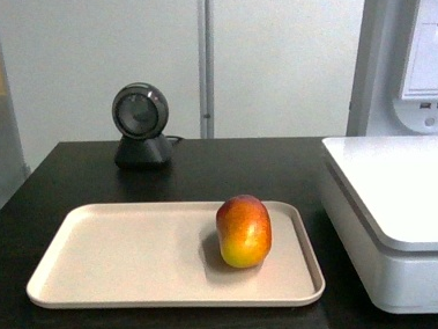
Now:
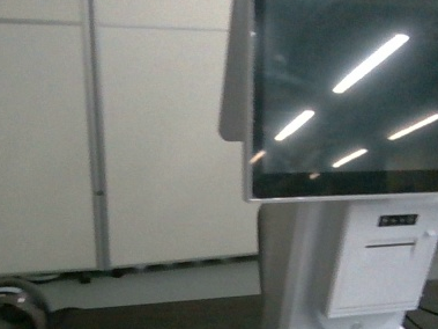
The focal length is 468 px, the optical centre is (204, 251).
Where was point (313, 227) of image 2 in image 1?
[391, 15]
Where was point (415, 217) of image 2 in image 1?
out of view
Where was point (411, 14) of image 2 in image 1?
out of view
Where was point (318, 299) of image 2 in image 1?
[394, 86]
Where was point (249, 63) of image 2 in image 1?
out of view
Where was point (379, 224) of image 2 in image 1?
out of view
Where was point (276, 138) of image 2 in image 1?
out of view
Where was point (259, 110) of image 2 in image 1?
out of view
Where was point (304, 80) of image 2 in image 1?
out of view
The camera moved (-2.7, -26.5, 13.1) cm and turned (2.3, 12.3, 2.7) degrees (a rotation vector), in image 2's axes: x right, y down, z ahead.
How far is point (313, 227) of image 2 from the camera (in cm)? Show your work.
Same point in image 1: (391, 15)
Lens distortion: small
With the camera's turn undone = (391, 15) rotated by (-2.3, -12.3, -2.7) degrees = (270, 45)
Shift in y = 45 - 227 = -182 px
Pixels from centre = 45 - 251 = -206 px
Depth = (focal length * move down - pixels from centre * move ahead) / shift = (468 * (-26.5) - (-206) * 13.1) / (-182) = (-12402 - (-2698.6)) / (-182) = -9703.4 / (-182) = 53.3 cm
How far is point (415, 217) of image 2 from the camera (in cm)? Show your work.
Same point in image 1: out of view, so can't triangulate
Estimated depth ≈ 50.4 cm
